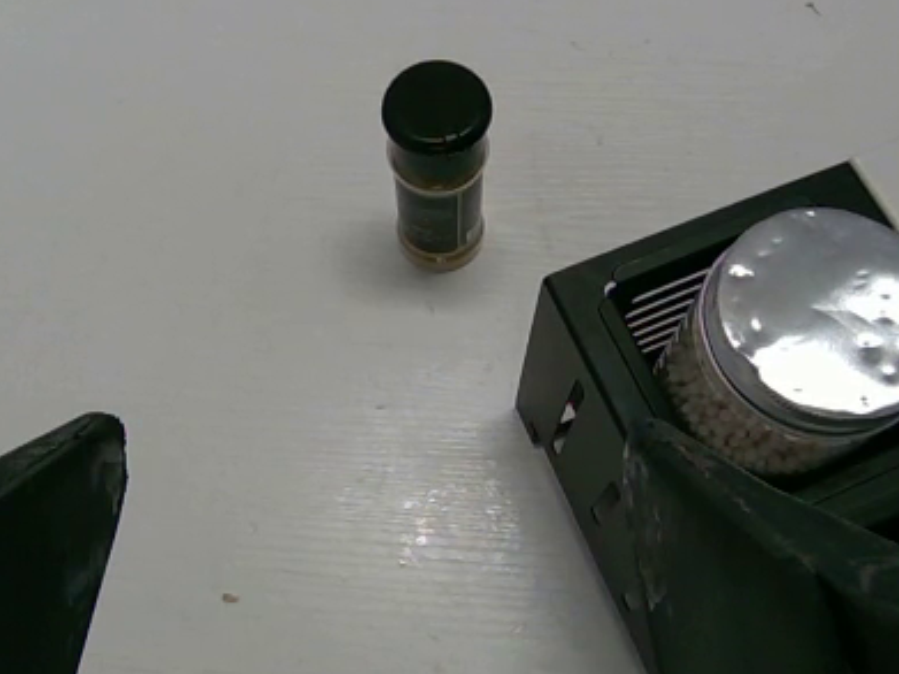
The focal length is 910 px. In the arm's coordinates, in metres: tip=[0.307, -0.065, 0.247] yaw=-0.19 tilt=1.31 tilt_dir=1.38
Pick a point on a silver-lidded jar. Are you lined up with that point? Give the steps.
Silver-lidded jar: at (815, 337)
Where the gripper would land, going straight down: (398, 619)
Error right in the image ≈ 0.104 m
Error up in the image ≈ 0.043 m
Image right, in the arm's axes = (cos(yaw), sin(yaw)) = (cos(-0.19), sin(-0.19)) = (0.982, -0.189)
Image up, in the arm's axes = (-sin(yaw), cos(yaw)) = (0.189, 0.982)
Move = error right × image right + error up × image up = 0.104 × (0.982, -0.189) + 0.043 × (0.189, 0.982) = (0.110, 0.023) m
New position = tip + move = (0.307, -0.065) + (0.110, 0.023) = (0.417, -0.042) m
Distance to move = √(0.110² + 0.023²) = 0.112 m
Lined up (within 0.02 m)? 0.112 ≥ 0.02, so no
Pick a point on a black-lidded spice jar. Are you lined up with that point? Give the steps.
Black-lidded spice jar: at (435, 102)
Where the gripper would land, going straight down: (398, 619)
Error right in the image ≈ 0.015 m
Error up in the image ≈ 0.169 m
Image right, in the arm's axes = (cos(yaw), sin(yaw)) = (cos(-0.19), sin(-0.19)) = (0.982, -0.189)
Image up, in the arm's axes = (-sin(yaw), cos(yaw)) = (0.189, 0.982)
Move = error right × image right + error up × image up = 0.015 × (0.982, -0.189) + 0.169 × (0.189, 0.982) = (0.047, 0.163) m
New position = tip + move = (0.307, -0.065) + (0.047, 0.163) = (0.354, 0.098) m
Distance to move = √(0.047² + 0.163²) = 0.170 m
Lined up (within 0.02 m)? 0.170 ≥ 0.02, so no
